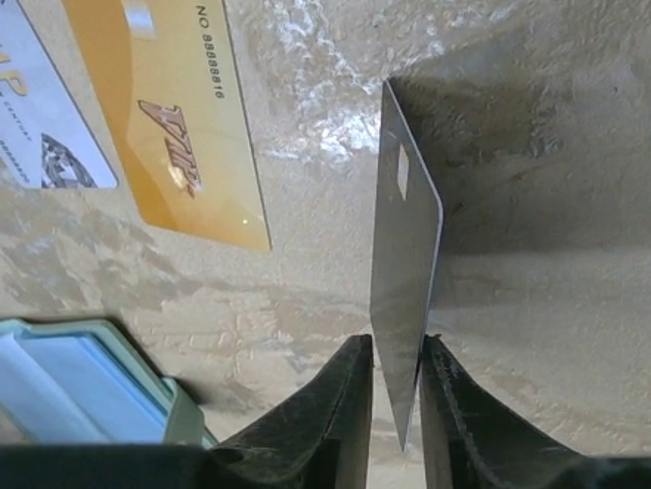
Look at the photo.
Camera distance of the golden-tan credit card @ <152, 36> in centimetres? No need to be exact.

roughly 16 cm

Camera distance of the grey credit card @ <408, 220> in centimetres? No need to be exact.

roughly 15 cm

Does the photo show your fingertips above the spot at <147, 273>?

no

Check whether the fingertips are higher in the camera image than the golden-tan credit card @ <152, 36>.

no

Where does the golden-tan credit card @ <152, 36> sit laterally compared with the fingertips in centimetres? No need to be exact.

7 cm to the left

